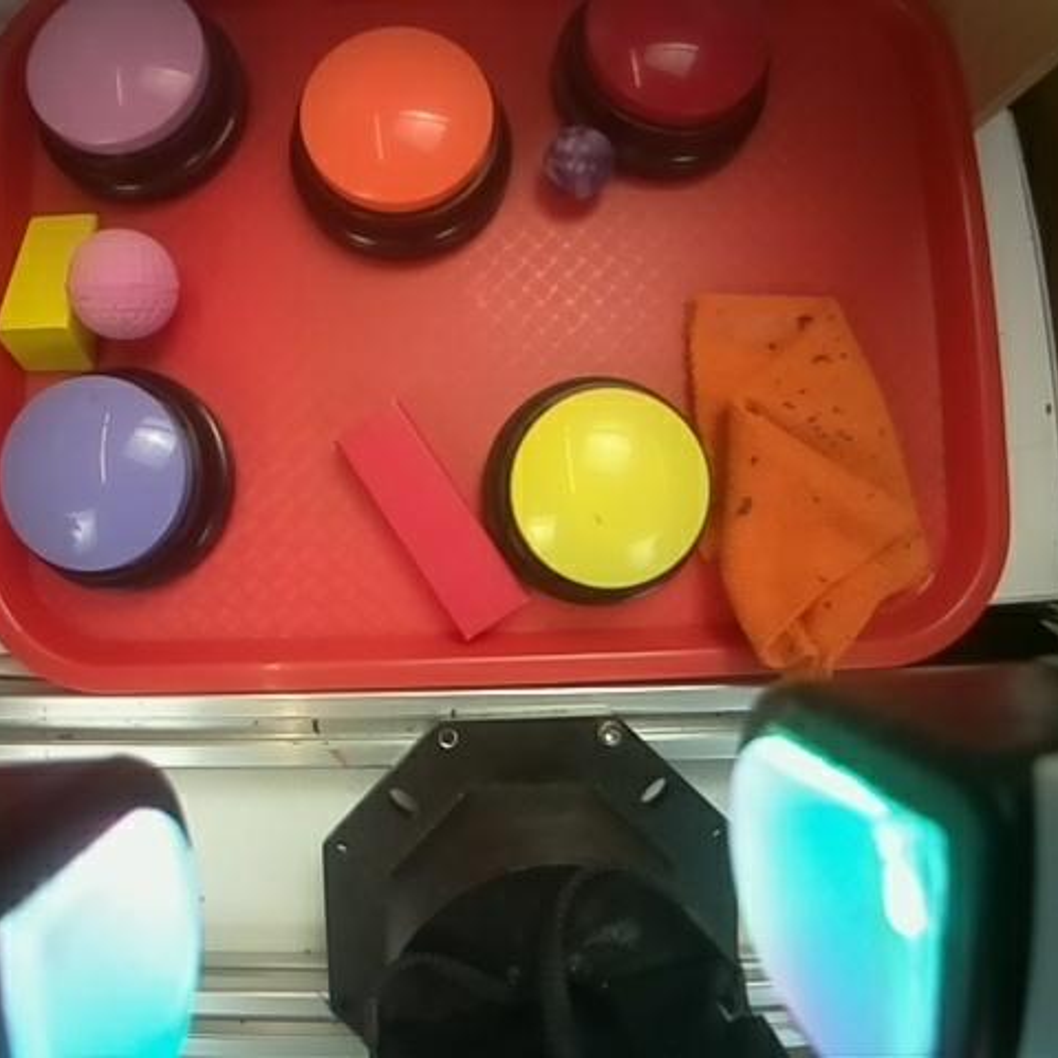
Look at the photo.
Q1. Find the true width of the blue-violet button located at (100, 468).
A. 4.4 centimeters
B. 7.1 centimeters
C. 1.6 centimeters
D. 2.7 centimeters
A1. B.

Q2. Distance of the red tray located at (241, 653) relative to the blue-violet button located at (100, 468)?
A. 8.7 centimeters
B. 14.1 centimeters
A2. A.

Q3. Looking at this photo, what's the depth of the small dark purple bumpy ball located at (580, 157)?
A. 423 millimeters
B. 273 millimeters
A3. B.

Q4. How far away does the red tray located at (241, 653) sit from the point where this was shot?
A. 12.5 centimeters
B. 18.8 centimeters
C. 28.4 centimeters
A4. C.

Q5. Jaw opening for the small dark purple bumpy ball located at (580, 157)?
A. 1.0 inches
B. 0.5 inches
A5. A.

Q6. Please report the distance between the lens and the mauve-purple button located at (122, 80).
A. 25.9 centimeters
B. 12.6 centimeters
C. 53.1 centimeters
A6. A.

